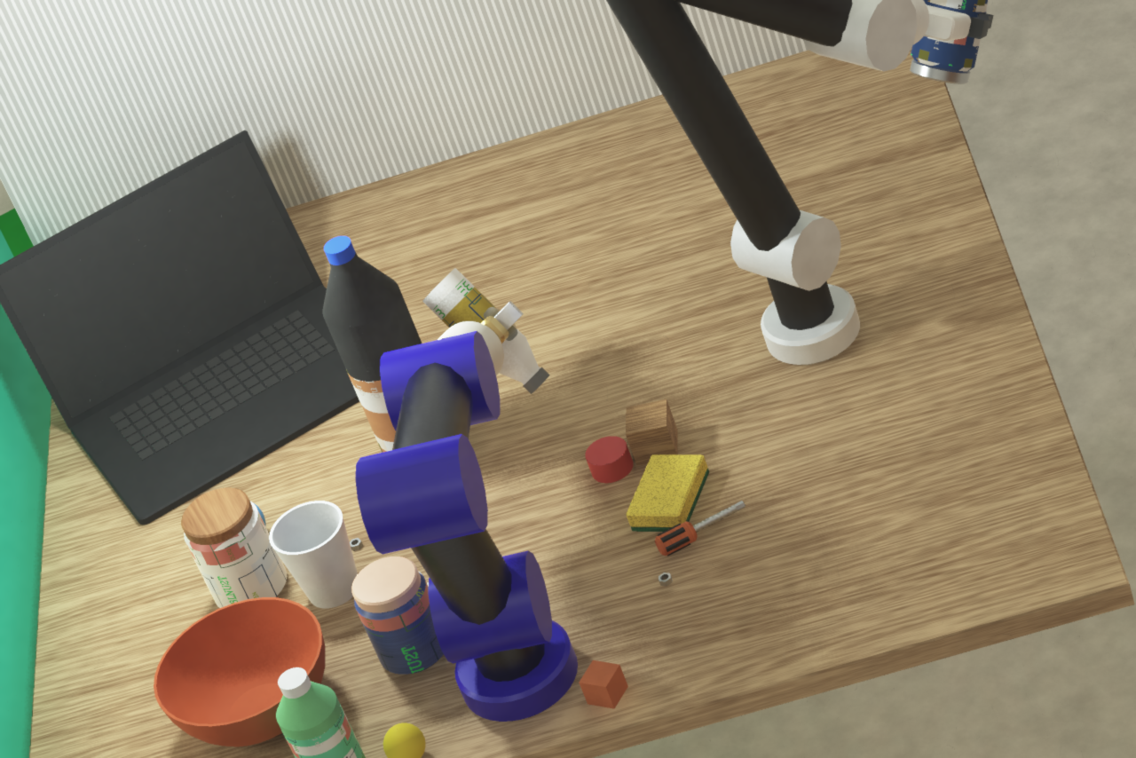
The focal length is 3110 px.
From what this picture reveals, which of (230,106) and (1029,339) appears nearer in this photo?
(1029,339)

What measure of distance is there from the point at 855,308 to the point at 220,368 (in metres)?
0.794

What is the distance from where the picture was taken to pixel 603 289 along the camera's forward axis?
366.3 cm

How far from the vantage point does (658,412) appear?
3381mm

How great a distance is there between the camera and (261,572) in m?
3.368

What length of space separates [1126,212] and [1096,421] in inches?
18.84

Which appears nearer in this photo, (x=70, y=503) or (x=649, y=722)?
(x=649, y=722)

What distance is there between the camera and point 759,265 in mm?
3387

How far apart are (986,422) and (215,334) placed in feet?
3.303

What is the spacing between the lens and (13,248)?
5214mm

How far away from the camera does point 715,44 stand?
3.912 metres

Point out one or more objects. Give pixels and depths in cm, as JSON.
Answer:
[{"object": "laptop", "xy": [180, 329], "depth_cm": 376.3}, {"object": "cup", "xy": [317, 552], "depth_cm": 329.9}]

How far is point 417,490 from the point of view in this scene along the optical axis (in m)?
2.897

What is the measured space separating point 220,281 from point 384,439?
1.404 feet

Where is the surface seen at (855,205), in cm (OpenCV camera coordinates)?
(33.7, -20.3, 364.7)

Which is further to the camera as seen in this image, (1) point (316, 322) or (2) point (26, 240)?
(2) point (26, 240)

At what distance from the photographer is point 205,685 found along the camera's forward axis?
129.37 inches

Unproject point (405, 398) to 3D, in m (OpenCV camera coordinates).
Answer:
(-0.164, 0.020, 3.136)
